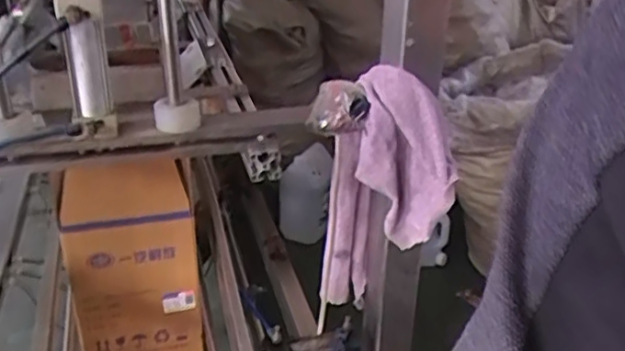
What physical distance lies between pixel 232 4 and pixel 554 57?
118.0cm

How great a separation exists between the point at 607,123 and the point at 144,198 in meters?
0.992

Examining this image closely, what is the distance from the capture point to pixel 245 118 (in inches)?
33.13

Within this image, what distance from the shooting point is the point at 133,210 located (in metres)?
1.122

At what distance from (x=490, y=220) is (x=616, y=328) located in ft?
6.728

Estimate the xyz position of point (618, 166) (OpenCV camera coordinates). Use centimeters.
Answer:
(9.1, -0.3, 19.5)

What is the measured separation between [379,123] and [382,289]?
0.890 feet

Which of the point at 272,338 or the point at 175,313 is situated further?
the point at 175,313

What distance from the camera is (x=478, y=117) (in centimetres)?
203.1

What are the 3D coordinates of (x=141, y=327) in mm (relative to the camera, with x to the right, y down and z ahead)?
(-318, 283, 1219)

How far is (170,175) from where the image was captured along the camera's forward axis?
111.8cm

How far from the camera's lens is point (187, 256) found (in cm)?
119.9

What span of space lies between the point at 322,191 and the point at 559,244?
2.057 metres

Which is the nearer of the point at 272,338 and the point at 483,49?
the point at 272,338

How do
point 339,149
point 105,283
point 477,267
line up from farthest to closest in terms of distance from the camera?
1. point 477,267
2. point 105,283
3. point 339,149

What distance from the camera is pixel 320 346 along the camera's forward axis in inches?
40.13

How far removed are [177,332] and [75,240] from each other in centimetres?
28.8

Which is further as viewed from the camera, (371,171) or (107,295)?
(107,295)

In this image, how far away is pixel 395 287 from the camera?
0.972 meters

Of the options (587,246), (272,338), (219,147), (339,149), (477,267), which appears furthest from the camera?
(477,267)

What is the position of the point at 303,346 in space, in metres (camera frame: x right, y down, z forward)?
(-0.013, 0.263, 1.008)

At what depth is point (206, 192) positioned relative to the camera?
1265mm

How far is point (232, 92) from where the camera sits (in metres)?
1.030
